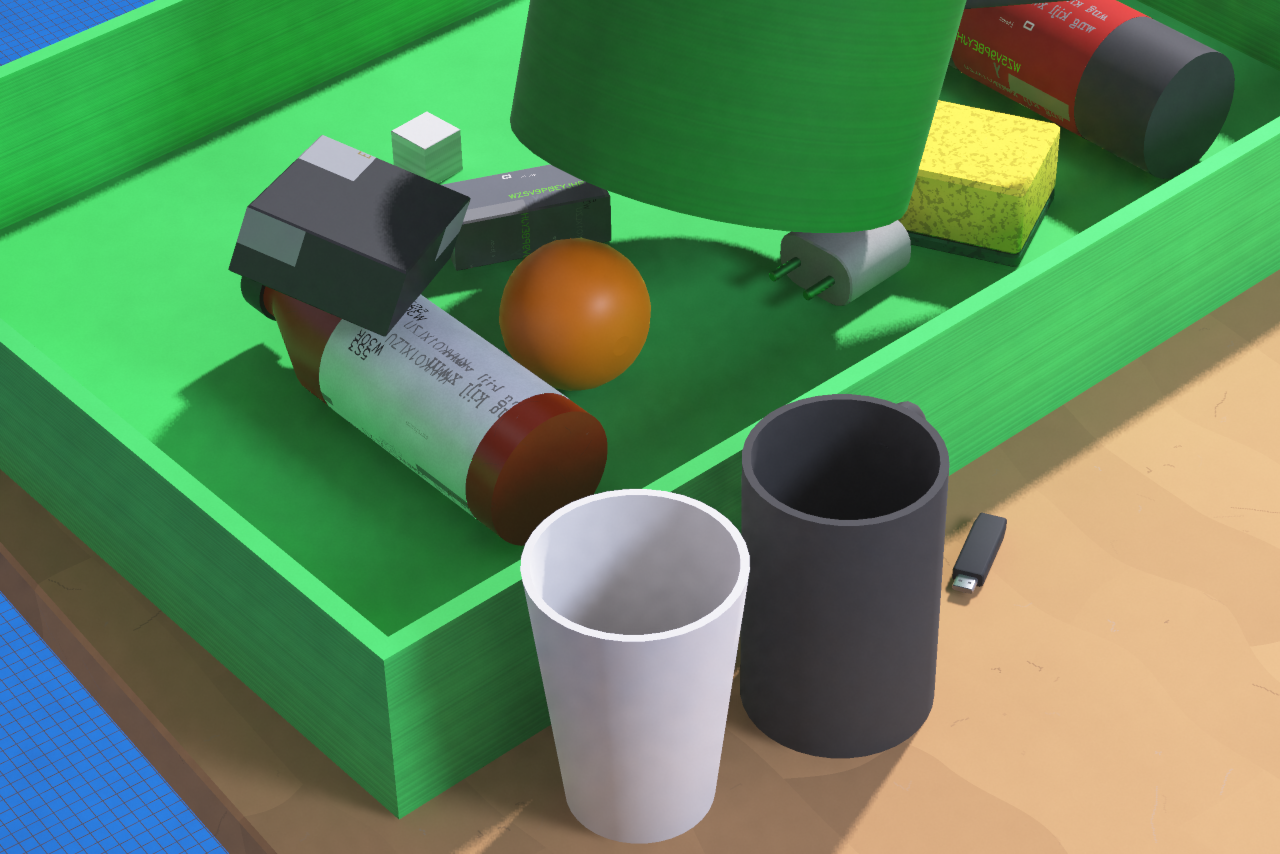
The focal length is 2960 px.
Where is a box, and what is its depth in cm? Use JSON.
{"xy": [349, 234], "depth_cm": 111.5}
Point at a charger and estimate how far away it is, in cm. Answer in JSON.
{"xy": [843, 261], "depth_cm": 121.6}
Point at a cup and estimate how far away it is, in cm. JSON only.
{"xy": [637, 688], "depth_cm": 94.5}
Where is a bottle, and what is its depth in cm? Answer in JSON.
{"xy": [447, 409], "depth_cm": 110.3}
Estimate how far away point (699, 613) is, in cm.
100.0
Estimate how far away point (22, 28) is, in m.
3.20
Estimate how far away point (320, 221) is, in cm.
111.6
